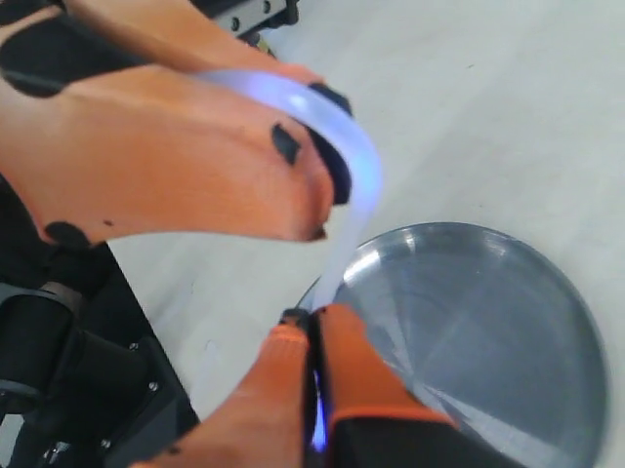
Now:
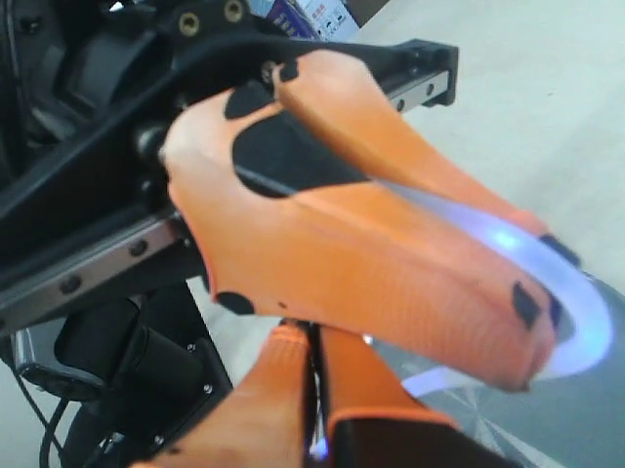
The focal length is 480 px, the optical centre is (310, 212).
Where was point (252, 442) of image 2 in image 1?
on the gripper
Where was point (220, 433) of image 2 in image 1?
on the gripper
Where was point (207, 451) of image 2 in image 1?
on the gripper
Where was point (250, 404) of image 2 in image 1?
on the gripper
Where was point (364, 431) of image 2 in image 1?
on the gripper
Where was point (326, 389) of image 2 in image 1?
on the gripper
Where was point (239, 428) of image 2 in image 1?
on the gripper
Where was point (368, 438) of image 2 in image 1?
on the gripper
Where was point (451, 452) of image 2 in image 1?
on the gripper
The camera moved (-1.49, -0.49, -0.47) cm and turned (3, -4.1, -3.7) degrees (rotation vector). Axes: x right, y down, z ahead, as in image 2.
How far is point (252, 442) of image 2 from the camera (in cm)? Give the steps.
Same point in image 1: it moves with the camera, so can't triangulate
Depth ≈ 6.5 cm
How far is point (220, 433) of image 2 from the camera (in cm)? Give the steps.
Same point in image 1: it moves with the camera, so can't triangulate
Depth ≈ 6.8 cm
